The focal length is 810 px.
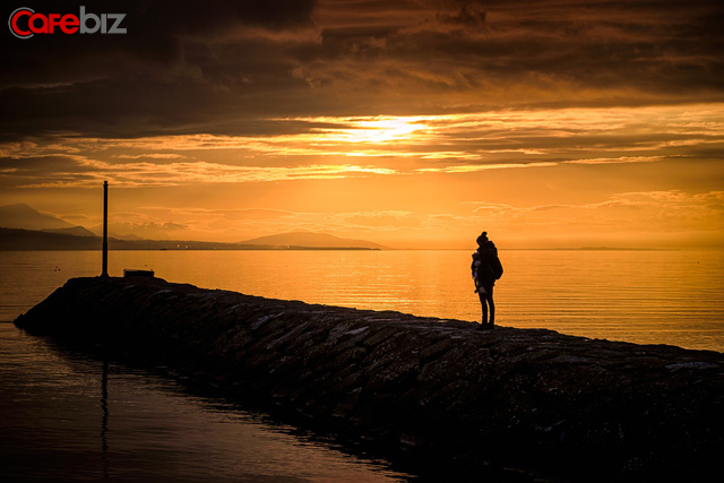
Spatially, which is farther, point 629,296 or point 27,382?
point 629,296

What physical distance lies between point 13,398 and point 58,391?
113cm

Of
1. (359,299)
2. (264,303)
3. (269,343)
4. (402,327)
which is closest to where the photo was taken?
(402,327)

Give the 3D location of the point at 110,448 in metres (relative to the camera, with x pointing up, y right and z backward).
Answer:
(-3.14, -3.82, -12.25)

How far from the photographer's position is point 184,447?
12.4 metres

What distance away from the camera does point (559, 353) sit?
12891mm

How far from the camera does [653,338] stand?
117 ft

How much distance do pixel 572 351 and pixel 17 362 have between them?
15.7 metres

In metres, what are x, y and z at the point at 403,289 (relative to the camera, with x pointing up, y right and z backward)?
(-4.24, 3.68, -72.06)

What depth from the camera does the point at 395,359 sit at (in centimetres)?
1502

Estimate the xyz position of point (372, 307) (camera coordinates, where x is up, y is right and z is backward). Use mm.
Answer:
(-4088, 670, -50312)

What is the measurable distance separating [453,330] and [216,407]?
4909mm

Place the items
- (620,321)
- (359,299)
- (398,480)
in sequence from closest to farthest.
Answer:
(398,480)
(620,321)
(359,299)

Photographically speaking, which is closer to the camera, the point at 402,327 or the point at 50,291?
the point at 402,327

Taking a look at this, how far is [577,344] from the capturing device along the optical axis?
14.2 metres

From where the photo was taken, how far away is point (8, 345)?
1046 inches

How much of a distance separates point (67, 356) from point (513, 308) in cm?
3146

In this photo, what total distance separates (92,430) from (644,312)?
39.7 m

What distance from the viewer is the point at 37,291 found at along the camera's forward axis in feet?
197

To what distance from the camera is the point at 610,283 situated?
78500 millimetres

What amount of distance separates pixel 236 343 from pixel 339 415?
6484 mm

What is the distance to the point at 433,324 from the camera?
709 inches
